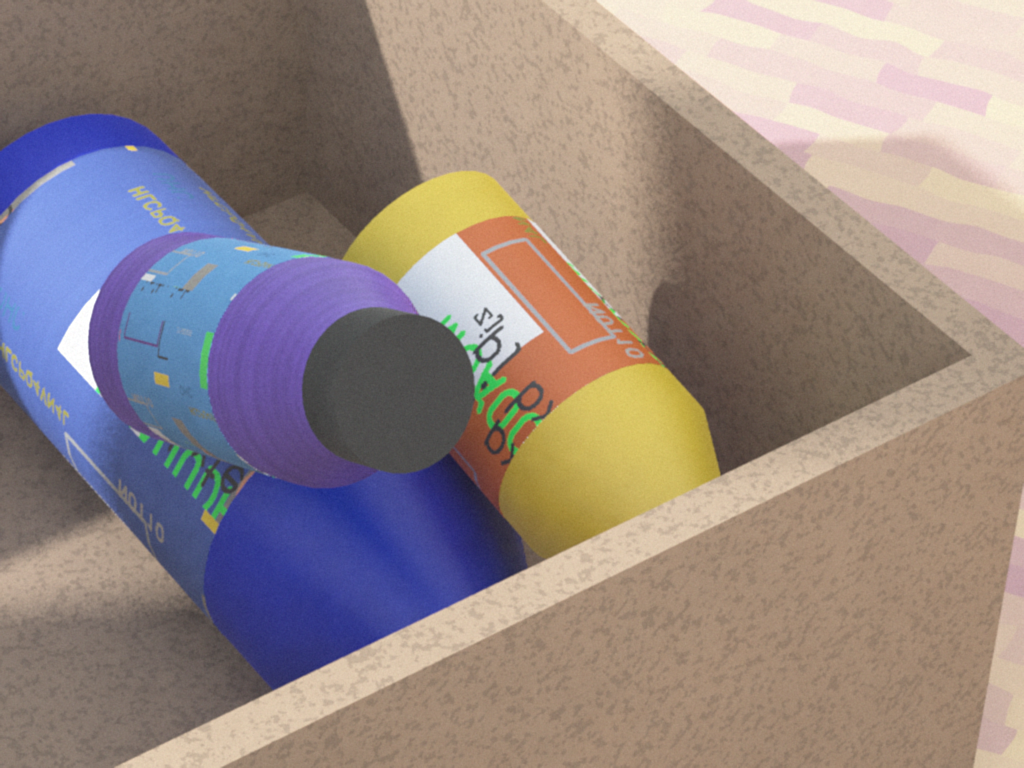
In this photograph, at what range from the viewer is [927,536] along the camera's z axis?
0.673m

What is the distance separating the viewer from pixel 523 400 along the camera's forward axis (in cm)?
68.5

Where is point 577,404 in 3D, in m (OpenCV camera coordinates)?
(0.013, 0.004, 0.681)

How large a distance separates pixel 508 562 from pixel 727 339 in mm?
72

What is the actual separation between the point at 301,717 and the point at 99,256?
7.96 inches

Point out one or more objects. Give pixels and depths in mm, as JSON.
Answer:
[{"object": "bottle", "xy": [540, 367], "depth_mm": 687}]

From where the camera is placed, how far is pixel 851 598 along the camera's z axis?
0.669 metres

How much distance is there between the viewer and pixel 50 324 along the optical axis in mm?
761

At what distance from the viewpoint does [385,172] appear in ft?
2.769

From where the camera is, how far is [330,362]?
24.78 inches

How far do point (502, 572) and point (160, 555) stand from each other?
0.269 ft

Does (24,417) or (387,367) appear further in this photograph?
(24,417)

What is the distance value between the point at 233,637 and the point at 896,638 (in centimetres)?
14.2

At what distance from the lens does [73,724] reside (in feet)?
2.435

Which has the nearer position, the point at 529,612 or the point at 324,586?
the point at 529,612

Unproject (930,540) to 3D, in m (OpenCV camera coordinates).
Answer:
(0.083, 0.031, 0.674)

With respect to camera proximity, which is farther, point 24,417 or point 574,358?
point 24,417

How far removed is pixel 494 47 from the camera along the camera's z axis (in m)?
0.775
